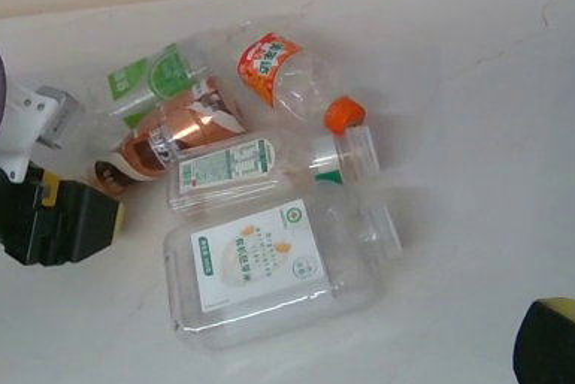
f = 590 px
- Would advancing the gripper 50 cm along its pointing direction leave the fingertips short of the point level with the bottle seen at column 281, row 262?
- no
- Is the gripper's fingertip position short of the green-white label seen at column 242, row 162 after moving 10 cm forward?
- yes
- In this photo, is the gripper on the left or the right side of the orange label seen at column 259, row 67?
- left
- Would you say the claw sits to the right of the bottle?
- no
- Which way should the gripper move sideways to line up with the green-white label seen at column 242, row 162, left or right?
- right
